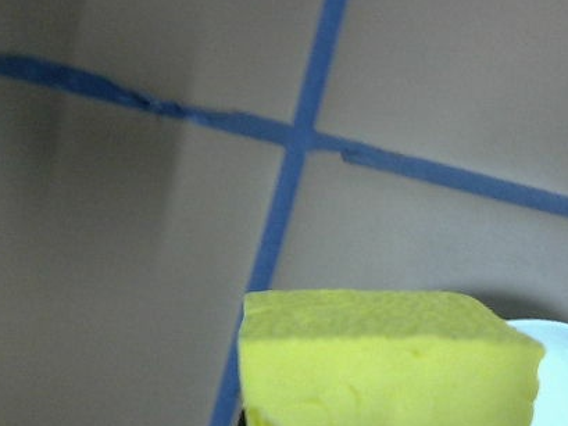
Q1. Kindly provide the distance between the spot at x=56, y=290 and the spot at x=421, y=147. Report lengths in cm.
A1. 17.1 cm

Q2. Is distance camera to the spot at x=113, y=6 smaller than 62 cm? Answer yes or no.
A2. Yes

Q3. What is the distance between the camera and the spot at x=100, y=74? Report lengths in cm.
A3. 26.0 cm

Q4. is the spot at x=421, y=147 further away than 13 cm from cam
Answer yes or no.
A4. Yes

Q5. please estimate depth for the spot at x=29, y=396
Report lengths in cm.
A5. 28.5 cm

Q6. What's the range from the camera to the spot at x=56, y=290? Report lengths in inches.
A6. 10.9 in

